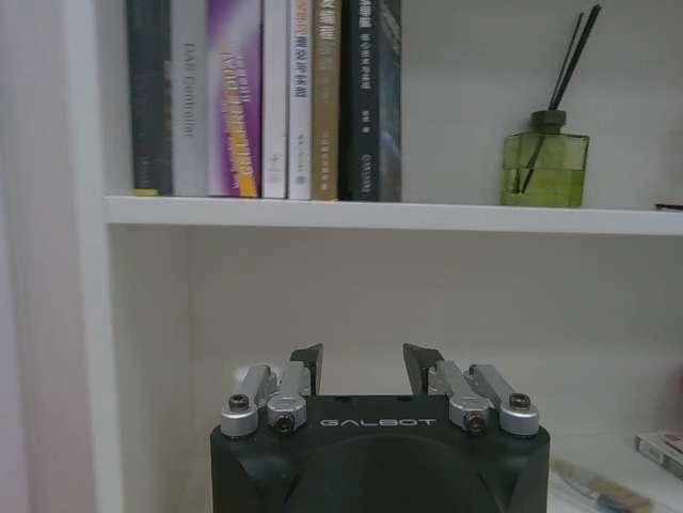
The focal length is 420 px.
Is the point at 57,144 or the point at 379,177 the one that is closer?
the point at 379,177

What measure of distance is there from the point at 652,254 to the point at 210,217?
61.9cm

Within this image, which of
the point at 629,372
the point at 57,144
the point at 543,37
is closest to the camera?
the point at 57,144

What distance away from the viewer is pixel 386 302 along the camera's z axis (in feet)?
1.823

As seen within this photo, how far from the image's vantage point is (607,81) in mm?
548

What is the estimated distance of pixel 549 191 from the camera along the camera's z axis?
521 mm

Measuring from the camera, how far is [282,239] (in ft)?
1.719

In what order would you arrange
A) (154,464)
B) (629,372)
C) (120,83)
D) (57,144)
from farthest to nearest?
1. (629,372)
2. (57,144)
3. (154,464)
4. (120,83)

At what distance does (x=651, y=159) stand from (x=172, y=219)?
62.5 centimetres

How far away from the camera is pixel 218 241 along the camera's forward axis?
20.25 inches

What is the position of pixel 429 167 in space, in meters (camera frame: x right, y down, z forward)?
(0.110, -0.121, 0.531)

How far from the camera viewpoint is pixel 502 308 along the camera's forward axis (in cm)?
57.9

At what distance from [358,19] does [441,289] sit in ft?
1.144

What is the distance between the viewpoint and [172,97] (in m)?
0.339

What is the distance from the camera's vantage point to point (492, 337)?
584 millimetres

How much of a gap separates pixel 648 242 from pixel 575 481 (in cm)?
34.2

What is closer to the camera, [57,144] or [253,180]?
[253,180]

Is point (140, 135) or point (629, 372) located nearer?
point (140, 135)

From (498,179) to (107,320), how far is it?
0.473 meters

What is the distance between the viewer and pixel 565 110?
1.795ft

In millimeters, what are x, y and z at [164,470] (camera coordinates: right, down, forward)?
(-175, 205, 412)

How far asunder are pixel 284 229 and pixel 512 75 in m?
0.347

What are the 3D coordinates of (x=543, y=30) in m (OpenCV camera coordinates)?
(0.253, -0.292, 0.524)
